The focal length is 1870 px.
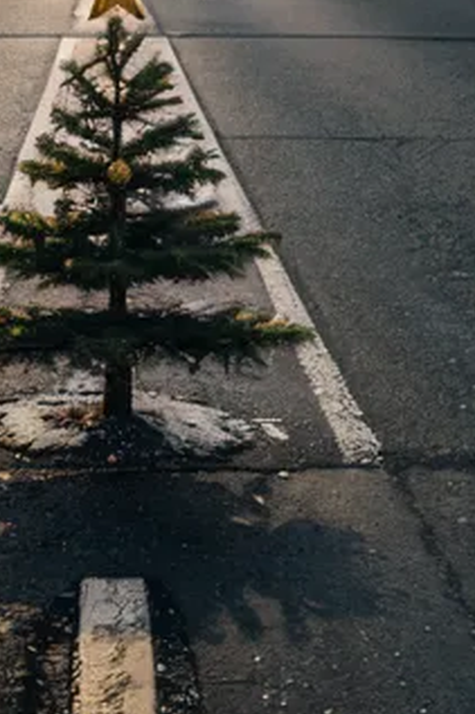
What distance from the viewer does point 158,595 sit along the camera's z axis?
432 centimetres

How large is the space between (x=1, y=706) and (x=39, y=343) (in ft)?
5.48

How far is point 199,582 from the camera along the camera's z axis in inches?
173

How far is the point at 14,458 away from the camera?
5.23m

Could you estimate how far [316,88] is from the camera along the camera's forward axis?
12.5m

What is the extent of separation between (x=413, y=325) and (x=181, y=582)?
8.40ft

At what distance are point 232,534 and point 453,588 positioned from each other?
23.5 inches

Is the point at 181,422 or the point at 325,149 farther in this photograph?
the point at 325,149

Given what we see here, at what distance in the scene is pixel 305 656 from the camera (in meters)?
4.01

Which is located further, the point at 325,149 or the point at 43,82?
the point at 43,82

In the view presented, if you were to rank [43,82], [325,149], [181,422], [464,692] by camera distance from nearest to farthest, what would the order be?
[464,692] < [181,422] < [325,149] < [43,82]

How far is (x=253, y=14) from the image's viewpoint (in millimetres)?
17330

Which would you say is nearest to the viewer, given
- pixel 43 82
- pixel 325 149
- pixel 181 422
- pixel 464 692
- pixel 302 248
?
pixel 464 692

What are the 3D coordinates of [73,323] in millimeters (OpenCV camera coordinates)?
(-467, -95, 5314)

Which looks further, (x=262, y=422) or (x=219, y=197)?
(x=219, y=197)

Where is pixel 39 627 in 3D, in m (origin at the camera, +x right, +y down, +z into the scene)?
(-0.44, 0.59, 4.14)

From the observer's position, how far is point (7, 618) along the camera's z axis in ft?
13.7

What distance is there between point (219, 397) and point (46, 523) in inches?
50.6

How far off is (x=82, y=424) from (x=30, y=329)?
0.38 metres

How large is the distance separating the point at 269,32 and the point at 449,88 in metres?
3.54

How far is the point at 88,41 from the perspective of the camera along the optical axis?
15118 mm

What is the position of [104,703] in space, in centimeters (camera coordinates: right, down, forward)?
(-26, 68, 375)

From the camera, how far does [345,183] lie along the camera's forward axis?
9.30m
